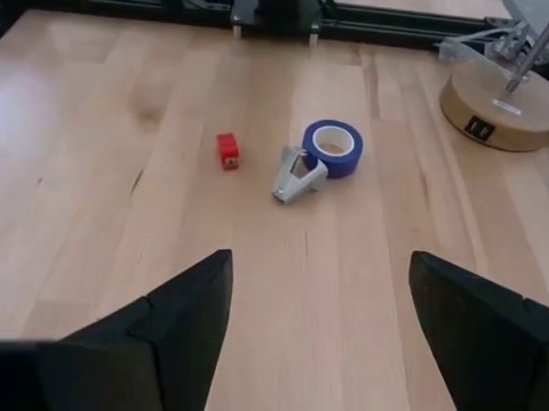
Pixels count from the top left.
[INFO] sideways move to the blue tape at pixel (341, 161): 4 cm right
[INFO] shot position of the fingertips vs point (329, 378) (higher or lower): higher
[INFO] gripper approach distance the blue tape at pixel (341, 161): 26 cm
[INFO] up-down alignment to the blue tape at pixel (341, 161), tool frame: 3 cm down
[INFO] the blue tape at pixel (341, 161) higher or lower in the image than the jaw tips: higher
